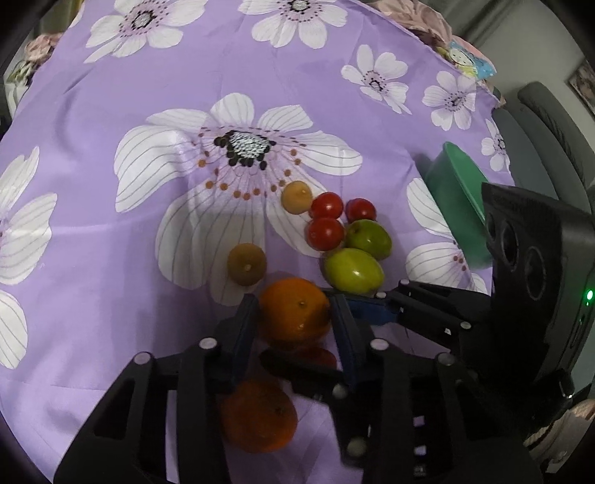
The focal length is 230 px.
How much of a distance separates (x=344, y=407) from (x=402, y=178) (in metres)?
0.250

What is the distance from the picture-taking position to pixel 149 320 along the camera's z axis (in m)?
0.108

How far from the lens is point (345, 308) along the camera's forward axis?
106 millimetres

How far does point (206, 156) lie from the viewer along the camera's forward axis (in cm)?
15.3

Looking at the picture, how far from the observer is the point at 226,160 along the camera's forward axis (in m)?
0.163

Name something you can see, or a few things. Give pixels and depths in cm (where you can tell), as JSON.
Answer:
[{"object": "grey chair", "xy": [550, 123]}, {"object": "green bowl", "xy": [459, 194], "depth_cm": 21.1}]

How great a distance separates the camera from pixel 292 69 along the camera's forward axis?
340 mm

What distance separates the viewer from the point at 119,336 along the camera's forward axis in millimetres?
98

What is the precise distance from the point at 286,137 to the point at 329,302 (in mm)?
162

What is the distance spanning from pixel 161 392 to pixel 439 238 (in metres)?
0.278

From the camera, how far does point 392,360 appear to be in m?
0.069

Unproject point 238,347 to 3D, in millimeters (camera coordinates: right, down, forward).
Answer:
(-22, 39, 77)

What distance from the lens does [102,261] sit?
0.369 feet

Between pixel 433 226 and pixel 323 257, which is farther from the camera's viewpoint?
pixel 433 226

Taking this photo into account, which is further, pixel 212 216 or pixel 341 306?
pixel 212 216

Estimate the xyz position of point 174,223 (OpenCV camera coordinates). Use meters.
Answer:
(-0.073, -0.012, 0.120)

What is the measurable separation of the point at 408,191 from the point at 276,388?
244 mm

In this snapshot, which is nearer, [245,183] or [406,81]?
[245,183]
